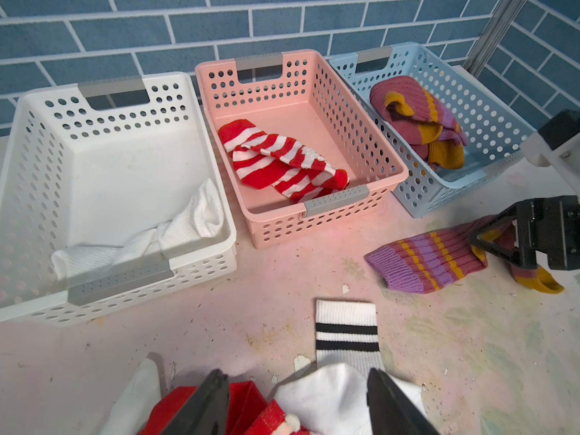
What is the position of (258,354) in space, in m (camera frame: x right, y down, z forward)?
(-0.034, 0.140, 0.259)

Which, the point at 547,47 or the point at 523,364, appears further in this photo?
the point at 547,47

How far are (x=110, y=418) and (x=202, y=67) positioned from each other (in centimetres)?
43.3

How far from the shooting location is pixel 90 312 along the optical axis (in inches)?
9.88

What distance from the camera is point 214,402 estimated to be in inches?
2.80

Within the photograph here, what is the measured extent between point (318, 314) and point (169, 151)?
0.33m

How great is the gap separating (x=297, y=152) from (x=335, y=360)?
0.25 m

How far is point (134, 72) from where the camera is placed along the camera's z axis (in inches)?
16.65

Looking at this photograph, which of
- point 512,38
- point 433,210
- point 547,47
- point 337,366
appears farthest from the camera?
point 512,38

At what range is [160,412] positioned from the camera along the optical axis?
7.95 inches

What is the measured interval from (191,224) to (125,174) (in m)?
0.17

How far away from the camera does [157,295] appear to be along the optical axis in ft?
0.92

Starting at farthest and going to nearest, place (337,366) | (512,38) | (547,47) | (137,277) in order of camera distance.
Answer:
(512,38) → (547,47) → (337,366) → (137,277)

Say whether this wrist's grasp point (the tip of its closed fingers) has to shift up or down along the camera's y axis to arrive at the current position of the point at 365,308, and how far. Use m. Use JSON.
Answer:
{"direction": "down", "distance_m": 0.046}

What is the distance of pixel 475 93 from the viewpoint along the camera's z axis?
402 millimetres

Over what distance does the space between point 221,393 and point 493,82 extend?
2.795ft

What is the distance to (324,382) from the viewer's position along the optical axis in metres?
0.23

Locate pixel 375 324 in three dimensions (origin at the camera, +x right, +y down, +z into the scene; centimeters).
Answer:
(10.0, 11.9, 27.7)

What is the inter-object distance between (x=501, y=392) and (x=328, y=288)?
0.22 m

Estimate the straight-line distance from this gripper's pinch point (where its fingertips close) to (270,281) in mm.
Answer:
214

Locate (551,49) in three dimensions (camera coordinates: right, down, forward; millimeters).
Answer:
(550, -329, 514)

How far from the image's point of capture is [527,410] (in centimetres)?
24.3

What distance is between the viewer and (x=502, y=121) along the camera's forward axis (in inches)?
14.89

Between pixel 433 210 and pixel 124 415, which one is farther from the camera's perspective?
pixel 433 210

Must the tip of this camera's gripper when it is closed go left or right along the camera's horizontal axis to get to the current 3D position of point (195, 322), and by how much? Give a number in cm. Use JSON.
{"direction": "left", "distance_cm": 11.0}

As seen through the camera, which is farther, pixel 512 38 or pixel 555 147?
pixel 512 38

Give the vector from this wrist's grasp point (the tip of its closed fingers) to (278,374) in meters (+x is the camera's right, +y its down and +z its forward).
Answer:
(-0.015, 0.100, 0.158)
